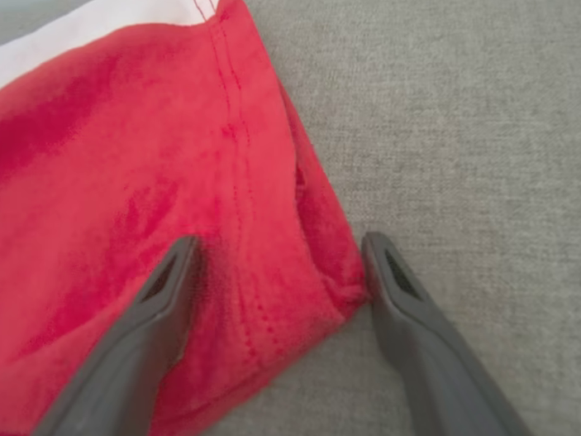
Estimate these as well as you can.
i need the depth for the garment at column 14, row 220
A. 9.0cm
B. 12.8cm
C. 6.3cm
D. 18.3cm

B.

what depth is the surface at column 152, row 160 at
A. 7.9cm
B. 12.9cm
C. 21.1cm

B.

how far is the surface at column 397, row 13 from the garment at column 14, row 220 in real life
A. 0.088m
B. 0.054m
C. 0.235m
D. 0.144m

D.

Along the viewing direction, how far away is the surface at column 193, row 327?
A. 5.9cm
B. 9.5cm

B.

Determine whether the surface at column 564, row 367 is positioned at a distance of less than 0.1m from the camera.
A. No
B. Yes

B.

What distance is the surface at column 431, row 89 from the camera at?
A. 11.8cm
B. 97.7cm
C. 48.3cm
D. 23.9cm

A.

